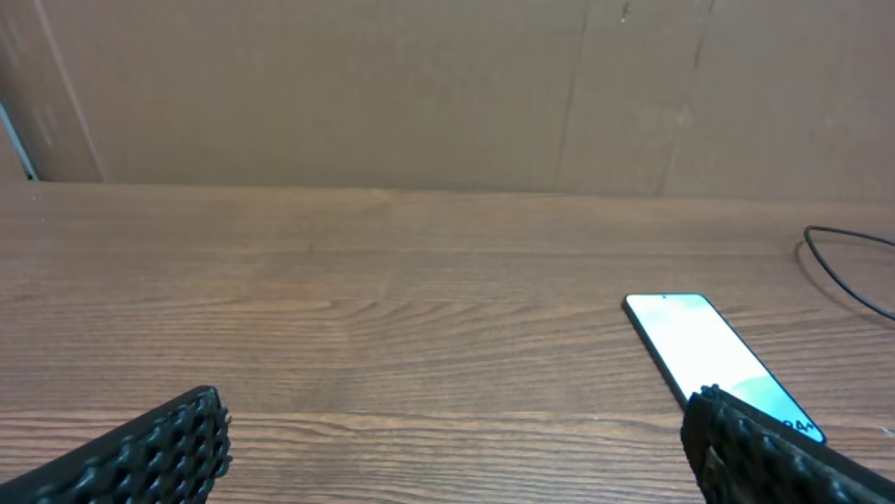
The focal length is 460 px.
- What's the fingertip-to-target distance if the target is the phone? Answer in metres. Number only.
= 0.316
